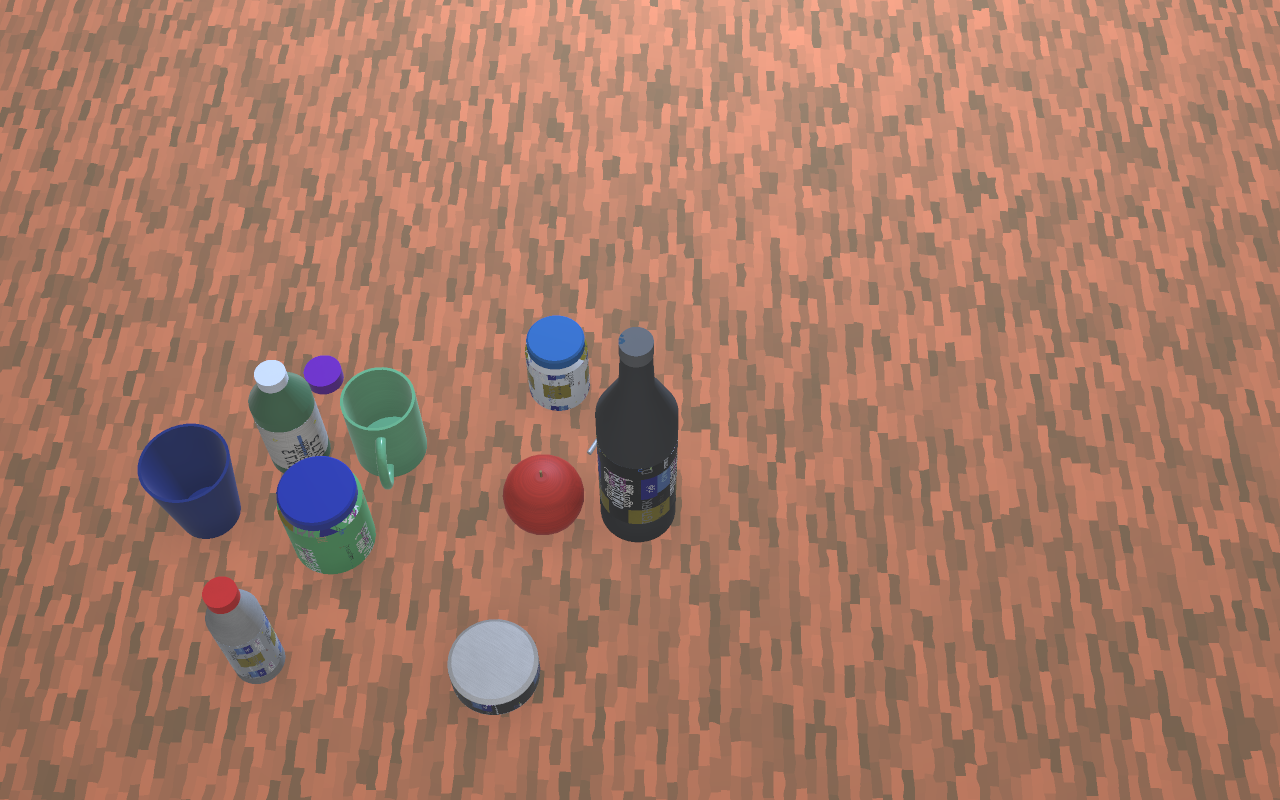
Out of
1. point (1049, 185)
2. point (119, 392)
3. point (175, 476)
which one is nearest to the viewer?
point (175, 476)

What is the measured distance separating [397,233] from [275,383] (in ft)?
1.12

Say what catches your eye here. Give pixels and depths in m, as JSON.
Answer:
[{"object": "jar", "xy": [557, 363], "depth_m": 1.468}]

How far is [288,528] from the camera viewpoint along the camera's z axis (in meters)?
1.38

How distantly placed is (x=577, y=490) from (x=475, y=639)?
175 mm

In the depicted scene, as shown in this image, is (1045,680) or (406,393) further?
(406,393)

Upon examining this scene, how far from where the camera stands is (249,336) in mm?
1599

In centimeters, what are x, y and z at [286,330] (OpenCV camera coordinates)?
(-38.7, -7.6, 160.3)

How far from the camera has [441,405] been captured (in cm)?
155.1

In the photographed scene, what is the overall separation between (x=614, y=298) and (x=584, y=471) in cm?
22.2

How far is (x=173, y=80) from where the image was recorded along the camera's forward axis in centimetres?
180.2

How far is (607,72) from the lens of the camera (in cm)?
180.6

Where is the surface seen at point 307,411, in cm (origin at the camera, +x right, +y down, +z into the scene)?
(-32.5, 1.1, 143.1)

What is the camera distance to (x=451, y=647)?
137.2 centimetres

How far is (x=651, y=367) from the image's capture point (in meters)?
1.25

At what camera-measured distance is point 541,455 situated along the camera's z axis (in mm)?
1445

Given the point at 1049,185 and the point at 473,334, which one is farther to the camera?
the point at 1049,185

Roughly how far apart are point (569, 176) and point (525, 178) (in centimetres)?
5.2
